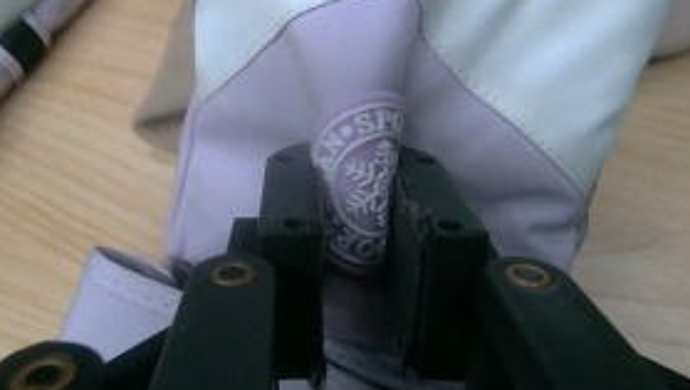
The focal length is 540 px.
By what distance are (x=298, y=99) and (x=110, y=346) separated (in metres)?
0.052

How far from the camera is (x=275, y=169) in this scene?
9.1cm

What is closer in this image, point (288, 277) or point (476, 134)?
point (288, 277)

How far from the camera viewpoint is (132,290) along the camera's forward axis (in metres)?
0.088

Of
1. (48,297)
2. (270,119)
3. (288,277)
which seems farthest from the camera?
(48,297)

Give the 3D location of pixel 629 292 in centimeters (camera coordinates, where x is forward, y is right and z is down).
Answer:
(17.0, 8.4, 2.9)

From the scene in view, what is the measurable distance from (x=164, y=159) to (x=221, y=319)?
6.24 inches

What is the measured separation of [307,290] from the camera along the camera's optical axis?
0.245ft

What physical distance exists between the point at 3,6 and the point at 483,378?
0.239 meters

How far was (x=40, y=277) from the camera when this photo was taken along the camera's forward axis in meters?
0.186

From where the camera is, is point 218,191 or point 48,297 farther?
point 48,297

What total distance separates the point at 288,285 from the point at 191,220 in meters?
0.049

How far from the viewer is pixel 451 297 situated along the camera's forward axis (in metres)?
0.077

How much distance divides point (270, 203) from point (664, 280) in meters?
0.142

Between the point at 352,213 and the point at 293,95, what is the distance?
0.022 metres

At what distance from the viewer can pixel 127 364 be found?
2.31 inches

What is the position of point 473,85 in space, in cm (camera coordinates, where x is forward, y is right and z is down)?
(9.5, 2.2, -1.9)

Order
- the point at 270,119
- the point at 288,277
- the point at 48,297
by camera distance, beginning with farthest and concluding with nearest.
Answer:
1. the point at 48,297
2. the point at 270,119
3. the point at 288,277

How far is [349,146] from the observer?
0.281 ft

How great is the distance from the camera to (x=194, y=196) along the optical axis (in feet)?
0.370

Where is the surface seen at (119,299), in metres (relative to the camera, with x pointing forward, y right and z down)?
(0.088, -0.038, 0.018)

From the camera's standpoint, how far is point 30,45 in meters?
0.222
